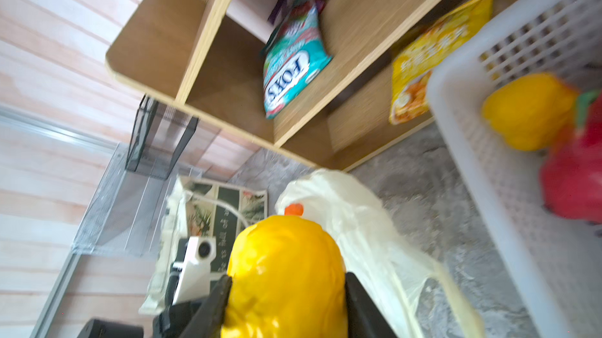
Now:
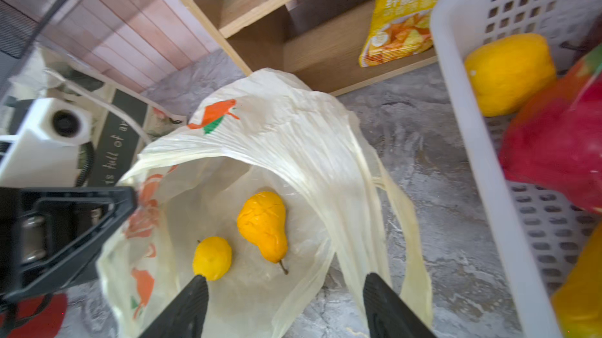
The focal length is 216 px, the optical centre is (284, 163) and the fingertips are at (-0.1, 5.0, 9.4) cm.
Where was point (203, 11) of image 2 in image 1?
[261, 137]
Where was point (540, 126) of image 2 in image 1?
[561, 169]
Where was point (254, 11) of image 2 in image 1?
[294, 127]
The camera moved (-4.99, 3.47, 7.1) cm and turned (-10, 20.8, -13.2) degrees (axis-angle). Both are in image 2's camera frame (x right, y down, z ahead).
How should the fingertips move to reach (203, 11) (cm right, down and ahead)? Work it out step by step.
Match in image 1: (261, 137)
Lens distortion: small, but non-square pixels can throw off triangulation
Depth ≈ 21.9 cm
Right of the camera ≈ -8.1 cm
Down from the camera ≈ -14.4 cm
Offset = (right, down, depth) - fingertips = (-8.1, -14.4, 21.9) - (-0.1, 5.0, 9.4) = (-8.0, -19.4, 12.5) cm
Between the fingers? no
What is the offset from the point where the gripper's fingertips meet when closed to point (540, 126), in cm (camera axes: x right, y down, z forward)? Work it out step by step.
Match in image 1: (561, 169)
Lens distortion: small
With the camera's turn undone = (561, 169) rotated by (10, -20.8, 13.2) degrees = (412, 173)
Shift in x = 412 - 540 = -128 px
Pixels from centre = 412 - 284 = 128 px
Depth = (focal length · move right - pixels from centre · move ahead) / shift = (216 · (-4.99) - 128 · 7.1) / (-128) = (-1077.84 - 908.8) / (-128) = -1986.64 / (-128) = 15.5 cm
Right of the camera ≈ 18.4 cm
Down from the camera ≈ -2.5 cm
Offset = (right, down, depth) - fingertips = (18.4, -2.5, 15.5) - (-0.1, 5.0, 9.4) = (18.5, -7.5, 6.1) cm
Between the fingers? no
